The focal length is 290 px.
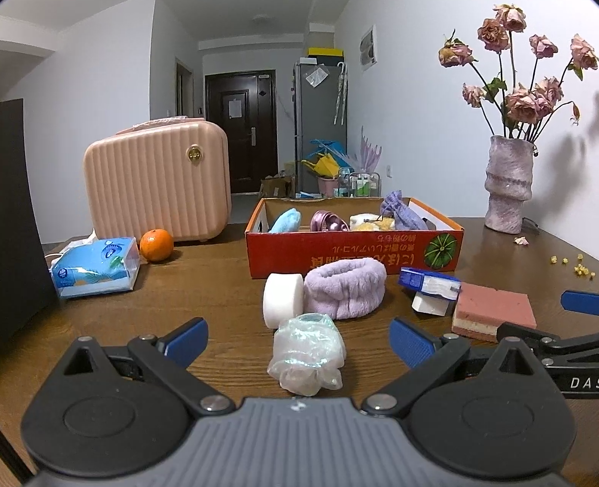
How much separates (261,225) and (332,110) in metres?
2.738

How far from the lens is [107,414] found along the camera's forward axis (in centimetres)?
4.4

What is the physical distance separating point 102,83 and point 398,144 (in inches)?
109.50

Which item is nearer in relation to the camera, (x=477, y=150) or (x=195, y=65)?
(x=477, y=150)

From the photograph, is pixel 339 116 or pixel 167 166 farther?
pixel 339 116

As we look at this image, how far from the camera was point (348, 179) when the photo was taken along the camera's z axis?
2.053 meters

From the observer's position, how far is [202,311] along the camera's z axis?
32.9cm

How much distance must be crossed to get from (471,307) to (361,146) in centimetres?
245.5

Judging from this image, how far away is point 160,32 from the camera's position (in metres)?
2.087

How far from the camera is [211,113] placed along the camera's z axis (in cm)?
424.9

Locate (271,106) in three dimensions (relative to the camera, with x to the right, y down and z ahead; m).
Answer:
(-0.456, -2.274, 4.332)

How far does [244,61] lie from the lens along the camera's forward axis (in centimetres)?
395.4

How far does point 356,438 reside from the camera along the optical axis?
0.046m

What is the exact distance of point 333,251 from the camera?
38.7 centimetres

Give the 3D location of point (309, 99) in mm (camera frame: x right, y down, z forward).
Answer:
(110, -1527, 2754)

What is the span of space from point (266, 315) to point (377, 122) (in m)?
2.122

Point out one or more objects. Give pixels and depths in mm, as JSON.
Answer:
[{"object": "blue tissue pack", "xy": [94, 267], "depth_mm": 335}, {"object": "white round foam puff", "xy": [282, 299], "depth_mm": 265}, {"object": "brown wooden tabletop", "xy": [209, 292], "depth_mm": 369}, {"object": "pink ribbed case", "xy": [158, 184], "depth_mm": 480}, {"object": "lilac fluffy headband", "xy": [344, 289], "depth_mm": 295}, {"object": "lilac drawstring pouch", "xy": [400, 214], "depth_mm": 436}]

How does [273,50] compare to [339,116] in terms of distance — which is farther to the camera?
[273,50]
